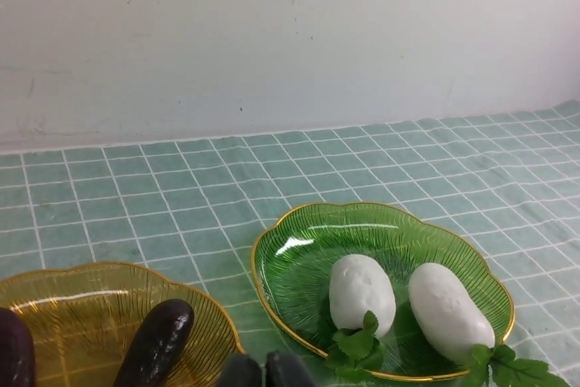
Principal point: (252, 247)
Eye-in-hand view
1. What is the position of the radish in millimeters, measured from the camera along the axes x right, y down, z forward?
(93, 38, 518)
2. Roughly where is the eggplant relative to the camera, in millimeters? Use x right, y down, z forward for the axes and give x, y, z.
(-81, 94, 463)
